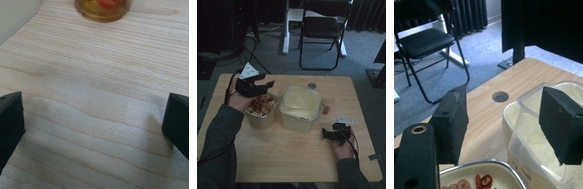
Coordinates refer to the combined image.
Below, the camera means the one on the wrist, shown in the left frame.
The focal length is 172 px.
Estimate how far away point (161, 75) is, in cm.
11.8
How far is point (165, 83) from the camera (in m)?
0.115
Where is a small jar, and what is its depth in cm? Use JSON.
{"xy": [102, 8], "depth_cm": 13.2}
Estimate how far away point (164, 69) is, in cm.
12.0
